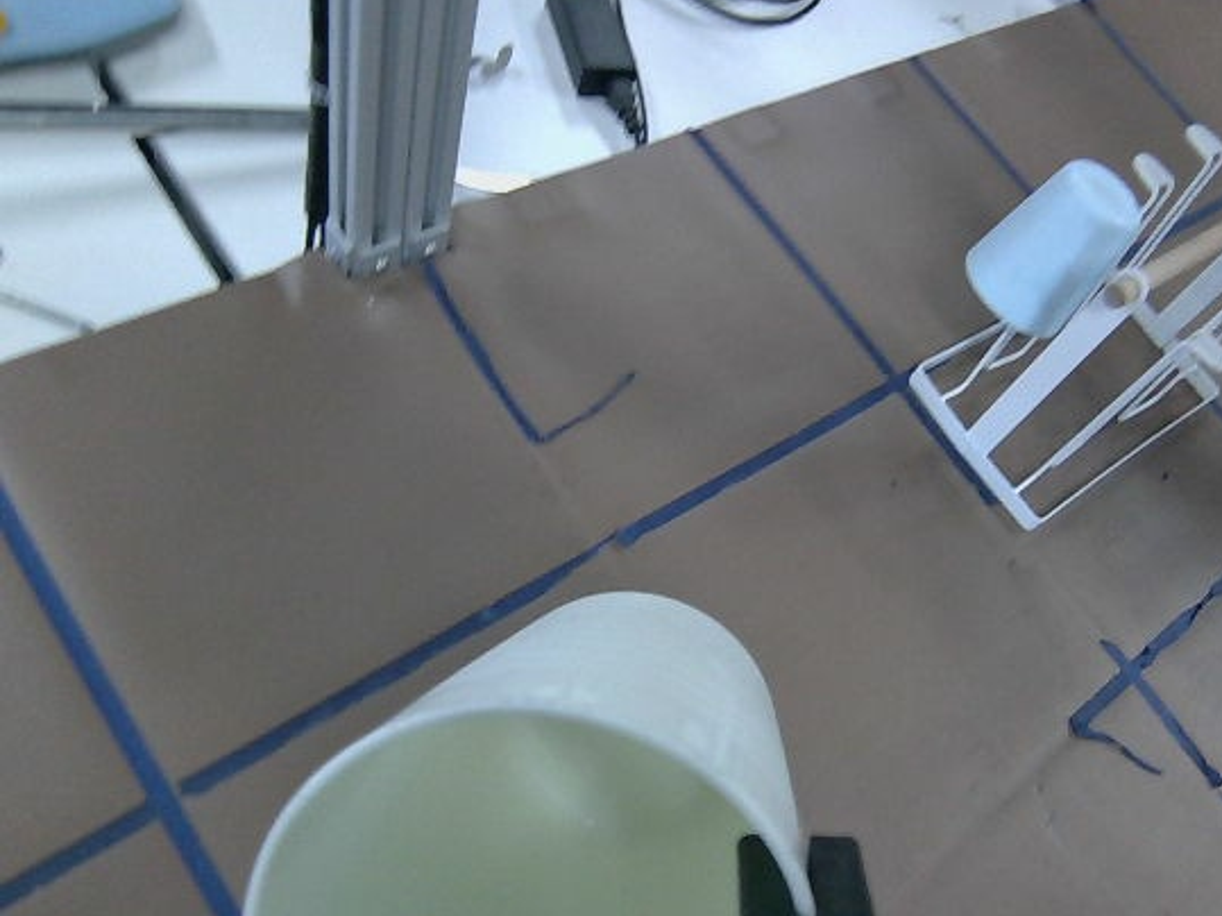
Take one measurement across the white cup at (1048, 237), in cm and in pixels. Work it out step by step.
True size ~ 6.3 cm
Edges: (1018, 206), (1096, 285)
Apparent size = sqrt((1096 - 1018)**2 + (285 - 206)**2) = 111 px
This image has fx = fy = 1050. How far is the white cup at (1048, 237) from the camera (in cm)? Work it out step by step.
Distance from the camera = focal length * true size / apparent size = 1050 * 6.3 / 111 = 59.6 cm
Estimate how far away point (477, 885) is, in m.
0.196
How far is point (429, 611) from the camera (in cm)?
56.3
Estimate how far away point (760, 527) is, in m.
0.657
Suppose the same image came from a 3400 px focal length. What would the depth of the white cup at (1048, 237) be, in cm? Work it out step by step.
Distance from the camera = focal length * true size / apparent size = 3400 * 6.3 / 111 = 193.0 cm
